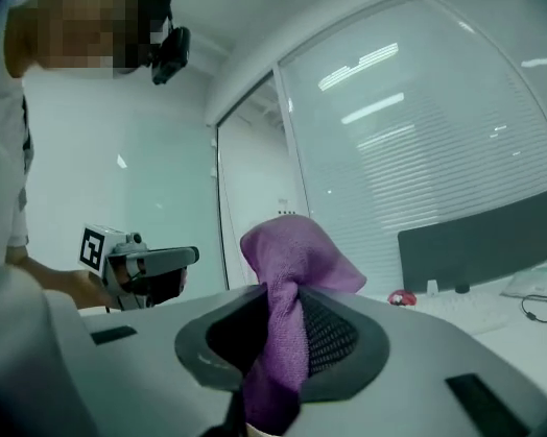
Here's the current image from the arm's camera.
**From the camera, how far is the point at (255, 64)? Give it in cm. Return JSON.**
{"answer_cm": 107}

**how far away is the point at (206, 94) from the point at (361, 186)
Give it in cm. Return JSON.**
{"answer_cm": 231}

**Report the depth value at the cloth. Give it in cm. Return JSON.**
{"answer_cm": 11}

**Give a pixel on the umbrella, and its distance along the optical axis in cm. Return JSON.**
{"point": null, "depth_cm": null}

